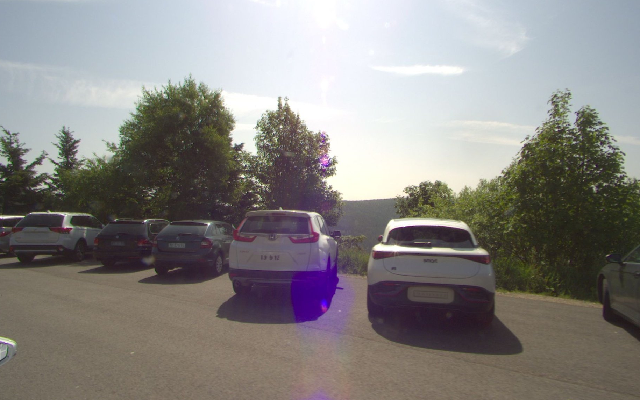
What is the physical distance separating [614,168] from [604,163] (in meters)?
0.44

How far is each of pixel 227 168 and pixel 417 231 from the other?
1391 cm

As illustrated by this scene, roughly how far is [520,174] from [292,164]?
40.3 feet

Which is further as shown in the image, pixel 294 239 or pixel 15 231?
pixel 15 231

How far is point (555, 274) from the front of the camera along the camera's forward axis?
818cm

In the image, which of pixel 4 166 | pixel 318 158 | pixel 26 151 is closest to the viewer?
pixel 318 158

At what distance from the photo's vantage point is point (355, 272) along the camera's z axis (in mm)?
10767

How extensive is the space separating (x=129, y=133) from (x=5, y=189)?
1243cm

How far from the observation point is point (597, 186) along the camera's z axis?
34.1ft

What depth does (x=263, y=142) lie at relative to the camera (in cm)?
2115

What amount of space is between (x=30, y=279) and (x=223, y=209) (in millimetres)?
11155

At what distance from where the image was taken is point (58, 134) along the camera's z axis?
27.6 m

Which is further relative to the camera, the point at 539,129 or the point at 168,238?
the point at 539,129

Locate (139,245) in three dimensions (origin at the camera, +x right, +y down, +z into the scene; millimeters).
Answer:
(-5333, 1305, 10095)

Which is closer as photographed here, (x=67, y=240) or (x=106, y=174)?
(x=67, y=240)

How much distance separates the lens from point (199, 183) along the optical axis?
18.5m

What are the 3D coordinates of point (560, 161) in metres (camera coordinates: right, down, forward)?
(6.67, -1.04, 9.57)

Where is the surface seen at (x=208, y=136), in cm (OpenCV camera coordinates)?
(-547, -300, 1697)

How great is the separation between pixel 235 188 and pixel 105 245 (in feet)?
41.0

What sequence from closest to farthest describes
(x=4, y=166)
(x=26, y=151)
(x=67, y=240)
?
(x=67, y=240) < (x=4, y=166) < (x=26, y=151)

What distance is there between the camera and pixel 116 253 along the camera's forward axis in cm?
993

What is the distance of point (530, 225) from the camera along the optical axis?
390 inches

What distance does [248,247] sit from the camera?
19.6 feet
